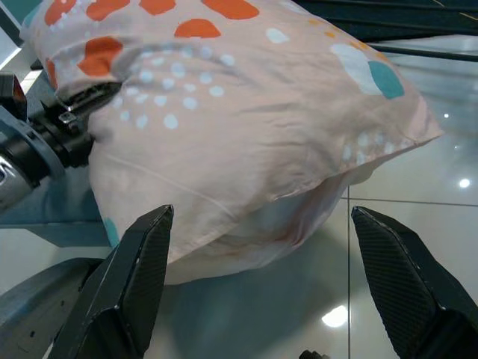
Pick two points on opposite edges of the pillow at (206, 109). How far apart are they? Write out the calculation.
True size ≈ 29.9 cm
Opposite edges: (89, 161), (361, 42)
Size in pixels = √((361 - 89)² + (161 - 42)²) = 297 px
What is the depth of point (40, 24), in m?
0.392
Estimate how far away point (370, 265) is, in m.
0.101
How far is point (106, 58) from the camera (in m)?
0.324
